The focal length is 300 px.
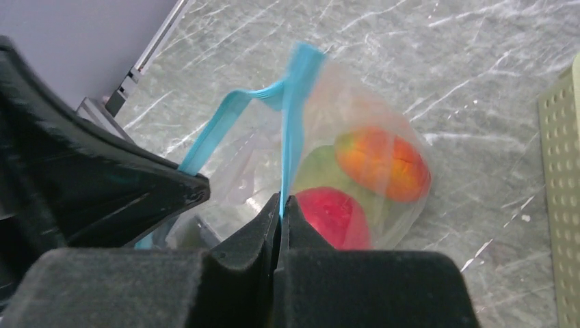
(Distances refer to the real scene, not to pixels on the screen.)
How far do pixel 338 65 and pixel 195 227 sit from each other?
286mm

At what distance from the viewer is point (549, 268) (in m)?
0.283

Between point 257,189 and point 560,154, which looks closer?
point 560,154

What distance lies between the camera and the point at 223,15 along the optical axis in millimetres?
428

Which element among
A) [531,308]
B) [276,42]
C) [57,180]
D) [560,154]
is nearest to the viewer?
[57,180]

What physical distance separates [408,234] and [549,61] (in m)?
0.227

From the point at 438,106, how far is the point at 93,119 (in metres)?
0.520

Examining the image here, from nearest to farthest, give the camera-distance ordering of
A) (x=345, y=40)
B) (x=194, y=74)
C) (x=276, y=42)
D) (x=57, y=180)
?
(x=57, y=180) → (x=345, y=40) → (x=276, y=42) → (x=194, y=74)

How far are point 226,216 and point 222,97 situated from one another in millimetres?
165

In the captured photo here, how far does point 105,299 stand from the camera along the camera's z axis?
0.030 metres

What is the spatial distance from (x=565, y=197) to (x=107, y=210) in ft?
1.114

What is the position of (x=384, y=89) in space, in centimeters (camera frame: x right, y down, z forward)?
(10.4, -8.5, 34.6)

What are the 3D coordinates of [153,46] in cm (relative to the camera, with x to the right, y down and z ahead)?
(-23.7, -19.5, 49.2)

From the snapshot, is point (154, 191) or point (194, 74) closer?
point (154, 191)

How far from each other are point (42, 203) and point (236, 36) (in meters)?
0.359

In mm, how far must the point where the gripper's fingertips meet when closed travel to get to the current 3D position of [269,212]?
36

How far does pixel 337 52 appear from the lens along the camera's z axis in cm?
36.9

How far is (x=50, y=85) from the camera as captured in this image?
17.43 inches

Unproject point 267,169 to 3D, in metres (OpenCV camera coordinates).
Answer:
(-0.036, 0.009, 0.386)

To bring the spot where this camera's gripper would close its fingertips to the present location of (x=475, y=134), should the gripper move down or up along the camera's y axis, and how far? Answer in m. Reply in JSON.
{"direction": "up", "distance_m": 0.049}

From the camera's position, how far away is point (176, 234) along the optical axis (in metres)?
0.396

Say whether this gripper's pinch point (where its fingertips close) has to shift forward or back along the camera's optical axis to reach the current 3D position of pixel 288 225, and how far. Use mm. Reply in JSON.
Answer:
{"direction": "back", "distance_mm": 51}

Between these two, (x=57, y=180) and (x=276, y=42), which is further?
(x=276, y=42)

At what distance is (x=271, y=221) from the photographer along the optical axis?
4.06 inches

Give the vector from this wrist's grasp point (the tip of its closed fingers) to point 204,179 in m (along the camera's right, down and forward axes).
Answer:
(-0.052, -0.008, 0.039)

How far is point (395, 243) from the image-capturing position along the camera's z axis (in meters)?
0.327

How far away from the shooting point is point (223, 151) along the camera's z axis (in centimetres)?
40.5
